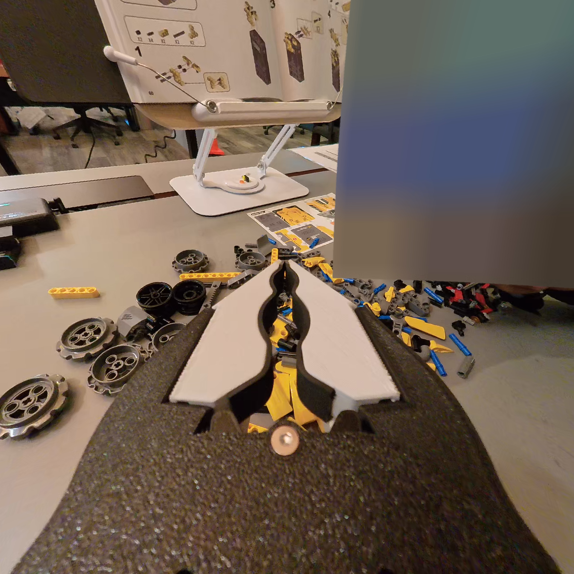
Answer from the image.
I'd like the distance from the camera to the grey table seen at (130, 242).
Somewhere near 0.305 meters.
Give the depth of the sticker sheet seen at (295, 222) relative to the camera.
0.382 meters from the camera.
Given the white stand seen at (239, 189) and the open instruction booklet seen at (217, 46), return the one farther from the camera.
The white stand is farther.
In the actual world, pixel (303, 378) is how far from the open instruction booklet seen at (217, 46)?
Roughly 0.346 meters in a straight line.
